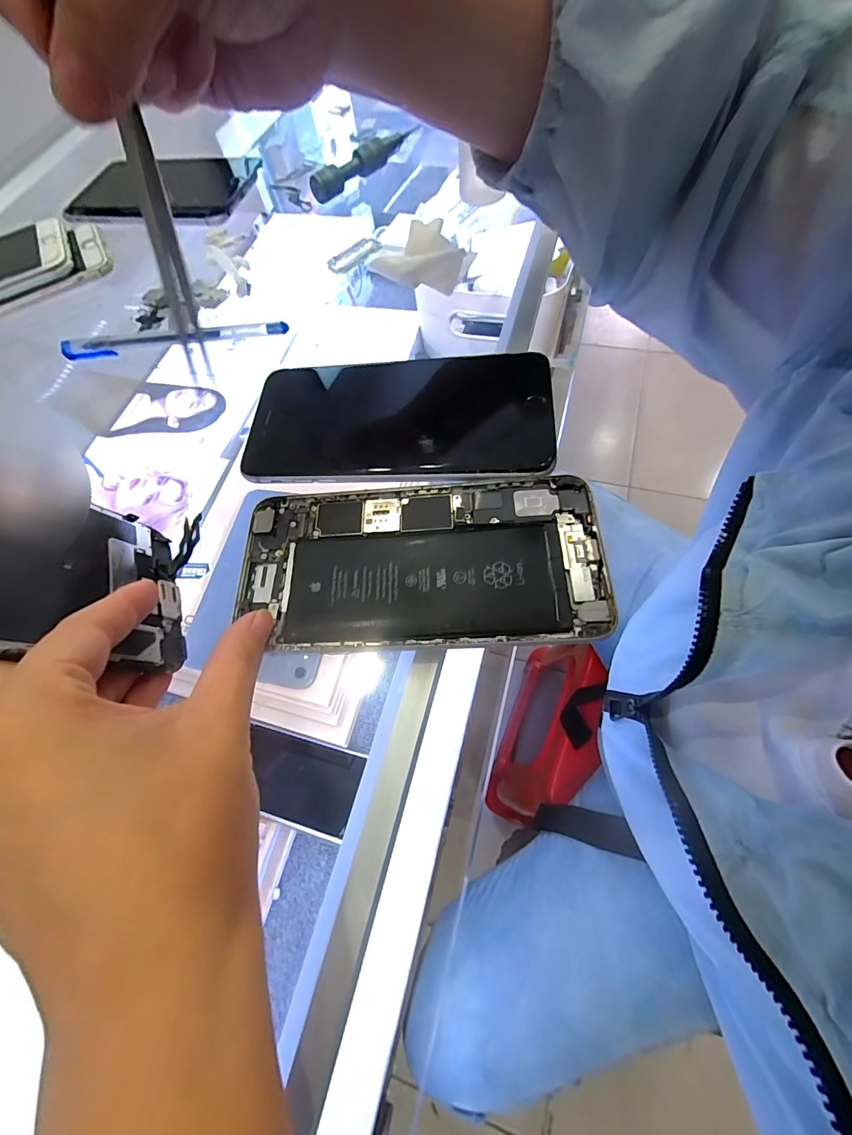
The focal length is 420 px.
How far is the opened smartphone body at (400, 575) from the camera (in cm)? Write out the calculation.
Opposite edges: (240, 572), (604, 558)
Actual size across the view ≈ 16.0 cm
Apparent size = sqrt((604 - 240)^2 + (572 - 558)^2) = 364 px
Depth = focal length * actual size / apparent size = 420 * 16.0 / 364 = 18.5 cm
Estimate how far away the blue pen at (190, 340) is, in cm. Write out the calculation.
Opposite edges: (60, 352), (289, 329)
Actual size across the view ≈ 14.6 cm
Apparent size = sqrt((289 - 60)^2 + (352 - 329)^2) = 230 px
Depth = focal length * actual size / apparent size = 420 * 14.6 / 230 = 26.7 cm
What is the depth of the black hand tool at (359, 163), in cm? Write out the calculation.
Opposite edges: (311, 193), (414, 129)
Actual size across the view ≈ 9.3 cm
Apparent size = sqrt((414 - 311)^2 + (193 - 129)^2) = 121 px
Depth = focal length * actual size / apparent size = 420 * 9.3 / 121 = 32.3 cm
